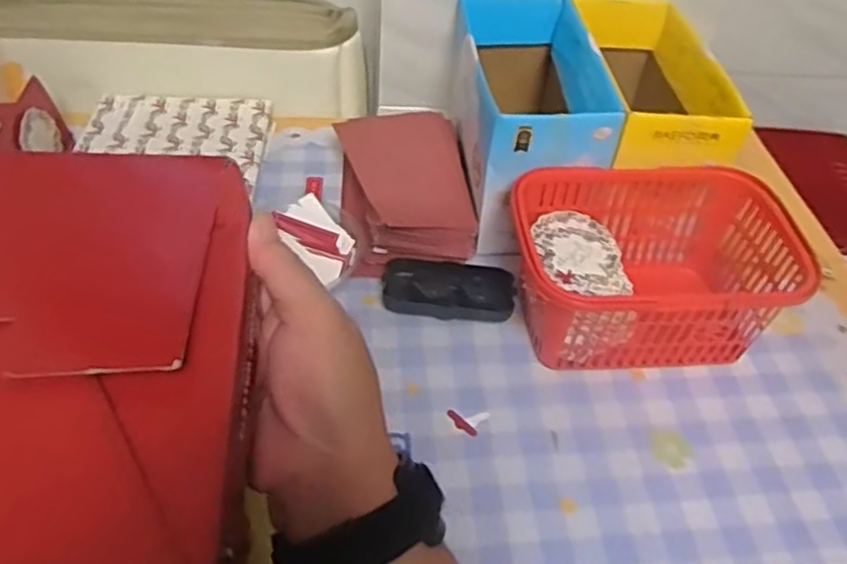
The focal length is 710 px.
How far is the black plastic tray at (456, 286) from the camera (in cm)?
62.1
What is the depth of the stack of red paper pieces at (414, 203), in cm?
69.8
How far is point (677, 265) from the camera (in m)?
0.54
